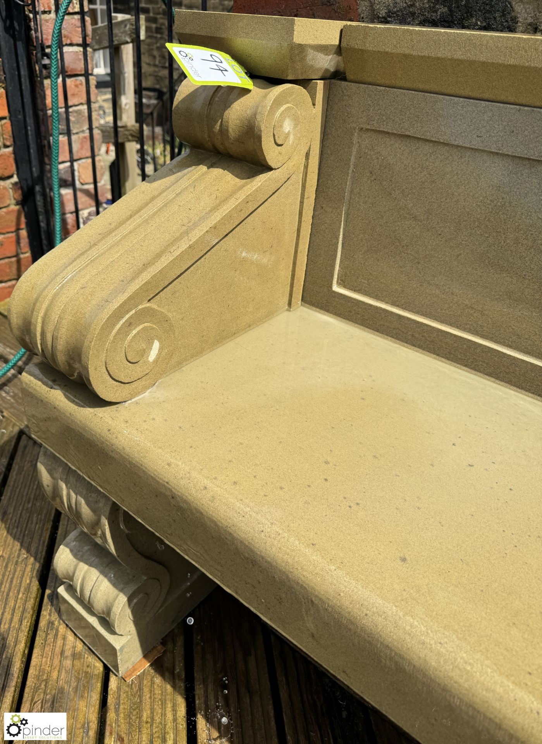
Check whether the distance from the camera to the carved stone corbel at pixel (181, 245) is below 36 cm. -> No
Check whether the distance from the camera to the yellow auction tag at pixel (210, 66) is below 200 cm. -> Yes
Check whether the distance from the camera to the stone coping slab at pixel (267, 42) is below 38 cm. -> No
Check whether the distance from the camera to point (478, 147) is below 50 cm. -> No
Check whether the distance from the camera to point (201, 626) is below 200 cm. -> Yes
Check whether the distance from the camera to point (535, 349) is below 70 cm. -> No
